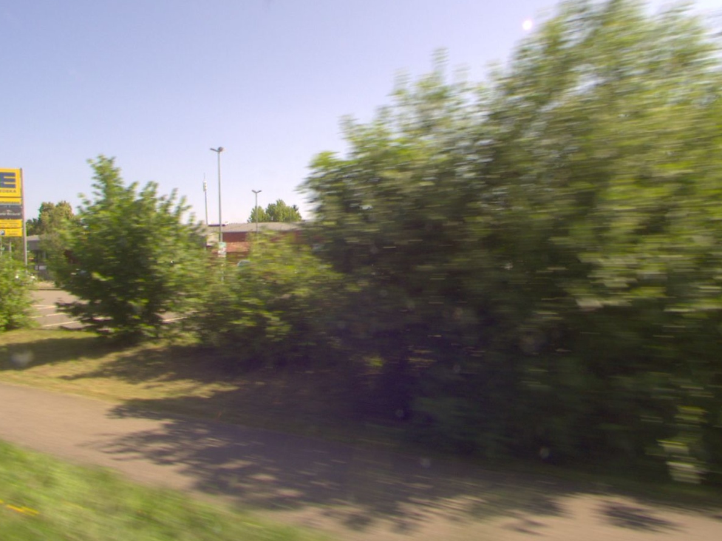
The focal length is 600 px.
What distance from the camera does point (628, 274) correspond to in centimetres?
529

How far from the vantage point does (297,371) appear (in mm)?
8999

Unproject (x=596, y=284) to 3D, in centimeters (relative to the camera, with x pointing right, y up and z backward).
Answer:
(186, -10, -487)

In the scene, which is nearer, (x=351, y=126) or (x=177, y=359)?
(x=351, y=126)

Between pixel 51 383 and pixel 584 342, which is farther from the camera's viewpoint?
pixel 51 383

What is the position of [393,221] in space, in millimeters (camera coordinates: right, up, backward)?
(325, 499, -6291)

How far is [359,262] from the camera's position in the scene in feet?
22.4

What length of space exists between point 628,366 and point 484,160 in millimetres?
2210

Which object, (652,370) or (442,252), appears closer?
(652,370)

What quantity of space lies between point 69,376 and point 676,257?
8744 millimetres

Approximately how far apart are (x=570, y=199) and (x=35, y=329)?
13.8m

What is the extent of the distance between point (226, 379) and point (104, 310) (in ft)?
12.5

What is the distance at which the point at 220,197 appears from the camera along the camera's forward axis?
36049 mm

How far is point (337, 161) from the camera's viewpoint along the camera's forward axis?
7583mm

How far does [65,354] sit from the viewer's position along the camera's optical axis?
1120 cm

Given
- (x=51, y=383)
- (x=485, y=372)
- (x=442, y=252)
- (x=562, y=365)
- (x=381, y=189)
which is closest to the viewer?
(x=562, y=365)

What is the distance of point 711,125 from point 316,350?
571cm

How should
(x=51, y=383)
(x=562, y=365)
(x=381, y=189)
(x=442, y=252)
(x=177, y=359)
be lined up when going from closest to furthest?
(x=562, y=365), (x=442, y=252), (x=381, y=189), (x=51, y=383), (x=177, y=359)

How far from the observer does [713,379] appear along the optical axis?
202 inches

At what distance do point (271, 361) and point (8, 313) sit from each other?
9.26 meters

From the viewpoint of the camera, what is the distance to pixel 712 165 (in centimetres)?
546

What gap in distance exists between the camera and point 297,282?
941 cm

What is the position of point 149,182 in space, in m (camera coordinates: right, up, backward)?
(-3.80, 1.51, -10.42)
